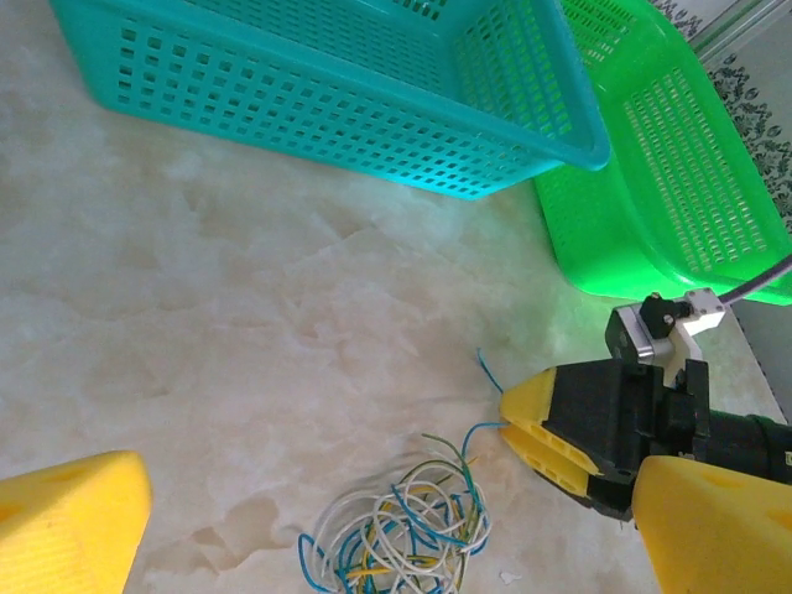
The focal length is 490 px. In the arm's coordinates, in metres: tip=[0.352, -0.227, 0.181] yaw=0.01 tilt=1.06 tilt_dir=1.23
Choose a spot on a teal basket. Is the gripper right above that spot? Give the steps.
Teal basket: pixel (490, 99)
Where the gripper would land: (199, 528)
Error right in the image ~ 0.165 m
Error up in the image ~ 0.337 m
Image right, in the arm's axes = (cos(yaw), sin(yaw)) = (cos(0.01), sin(0.01)) = (1.000, 0.010)
Image up, in the arm's axes = (-sin(yaw), cos(yaw)) = (-0.010, 1.000)
Move = error right * image right + error up * image up = 0.165 * (1.000, 0.010) + 0.337 * (-0.010, 1.000) = (0.162, 0.339) m
Target = tip + move = (0.352, -0.227) + (0.162, 0.339) = (0.514, 0.112) m
Length of the move = sqrt(0.162**2 + 0.339**2) = 0.376 m
Lined up (within 0.02 m)? 0.376 >= 0.02, so no
